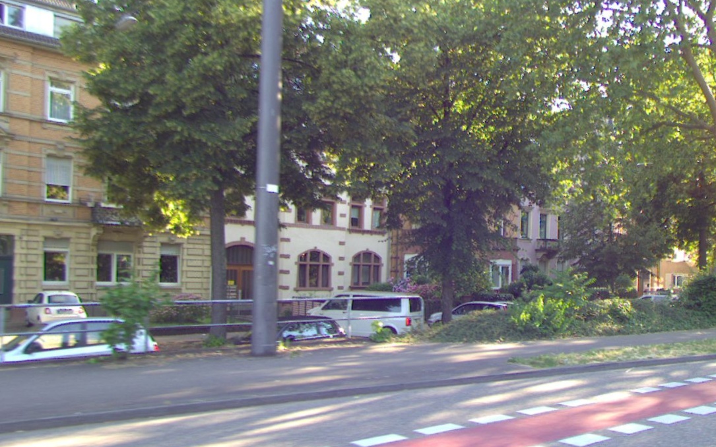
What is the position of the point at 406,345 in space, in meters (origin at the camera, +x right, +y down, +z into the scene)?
(0.95, 2.26, 12.42)

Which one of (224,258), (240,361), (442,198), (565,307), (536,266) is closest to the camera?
(240,361)

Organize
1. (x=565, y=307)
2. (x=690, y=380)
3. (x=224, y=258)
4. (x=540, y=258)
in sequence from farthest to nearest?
1. (x=540, y=258)
2. (x=224, y=258)
3. (x=565, y=307)
4. (x=690, y=380)

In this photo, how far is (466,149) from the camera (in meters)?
23.6

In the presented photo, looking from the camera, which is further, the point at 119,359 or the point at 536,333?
the point at 536,333

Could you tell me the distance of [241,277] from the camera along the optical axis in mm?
36104

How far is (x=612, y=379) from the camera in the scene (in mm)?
9236

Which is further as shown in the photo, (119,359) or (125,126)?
(125,126)

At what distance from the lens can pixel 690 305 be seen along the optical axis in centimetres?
1822

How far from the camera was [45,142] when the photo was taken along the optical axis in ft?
101

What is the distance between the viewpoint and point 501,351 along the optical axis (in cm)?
1149

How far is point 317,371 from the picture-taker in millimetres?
9353

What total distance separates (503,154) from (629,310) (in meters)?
10.6

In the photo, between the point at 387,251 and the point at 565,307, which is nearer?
the point at 565,307

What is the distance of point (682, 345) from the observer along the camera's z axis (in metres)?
12.6

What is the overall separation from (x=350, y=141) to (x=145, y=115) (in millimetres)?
5440

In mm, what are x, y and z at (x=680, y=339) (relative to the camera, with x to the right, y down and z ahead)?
(6938, 2388, 13359)

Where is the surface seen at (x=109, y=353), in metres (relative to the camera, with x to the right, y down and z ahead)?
(-3.83, 1.96, 10.53)

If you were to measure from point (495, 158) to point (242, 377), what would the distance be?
19.0m

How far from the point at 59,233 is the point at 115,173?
11.9m

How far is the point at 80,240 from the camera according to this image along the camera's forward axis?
3135 centimetres

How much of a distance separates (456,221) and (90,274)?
17.6m

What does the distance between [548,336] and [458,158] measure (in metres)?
13.8
